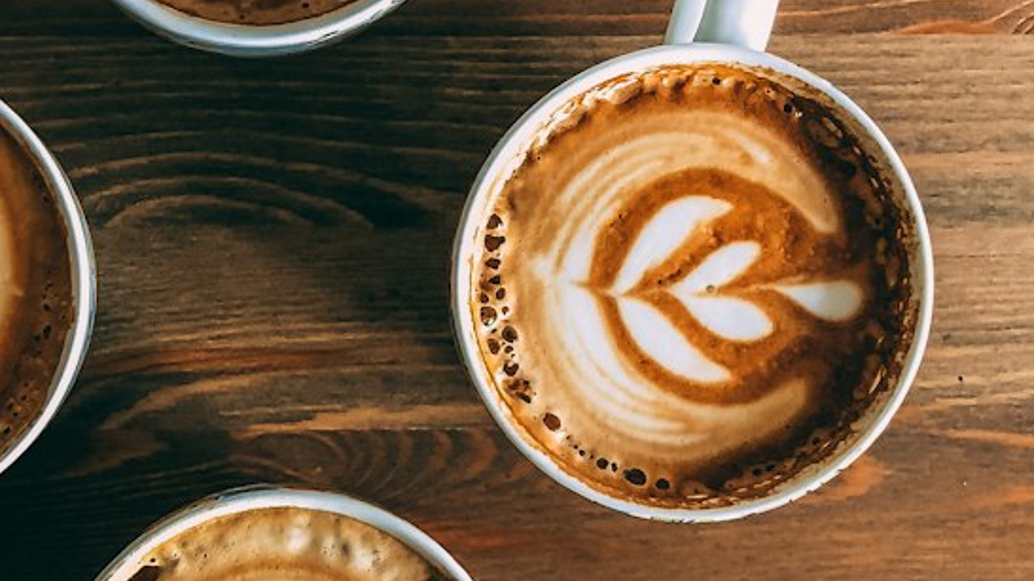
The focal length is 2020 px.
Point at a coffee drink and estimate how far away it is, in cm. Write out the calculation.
Position in the image: (692, 284)
Endpoints: (531, 441), (853, 127)
Apparent size = sqrt((853 - 531)^2 + (441 - 127)^2) = 450 px
Real size: about 8.6 cm
Depth = focal length * real size / apparent size = 2020 * 8.6 / 450 = 38.6 cm
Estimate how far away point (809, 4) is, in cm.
41.2
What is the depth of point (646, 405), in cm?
38.6
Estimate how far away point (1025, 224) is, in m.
0.412
